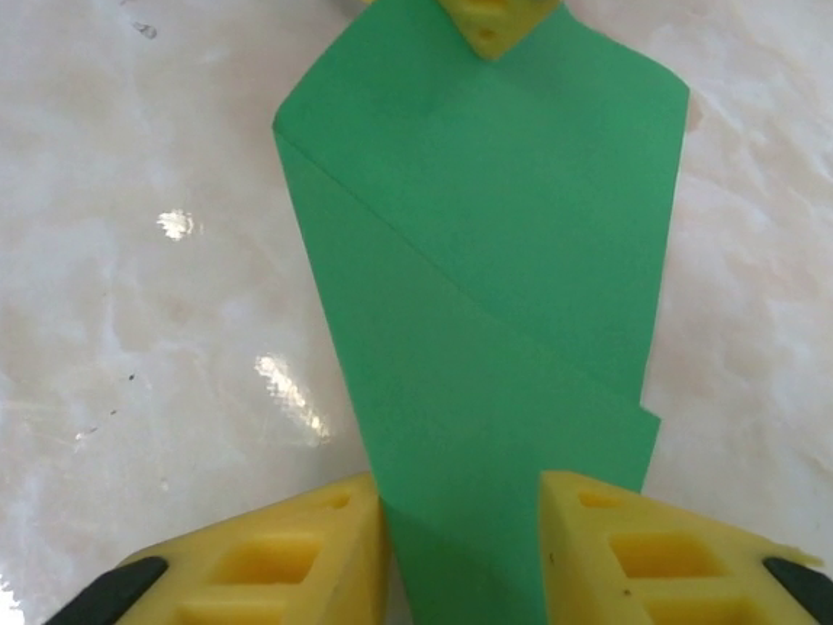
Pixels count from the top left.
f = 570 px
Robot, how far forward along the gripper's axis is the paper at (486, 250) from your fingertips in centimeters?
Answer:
The fingertips would draw even with the paper at (486, 250) after a forward move of 4.7 centimetres.
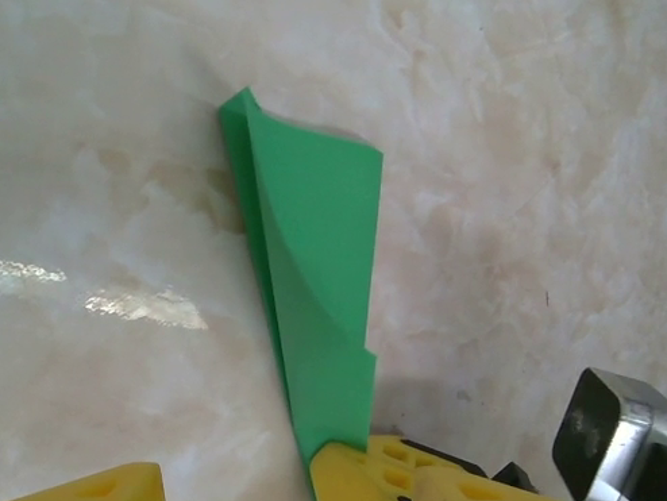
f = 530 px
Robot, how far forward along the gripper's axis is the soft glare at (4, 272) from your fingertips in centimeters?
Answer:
The fingertips would draw even with the soft glare at (4, 272) after a forward move of 6.4 centimetres.
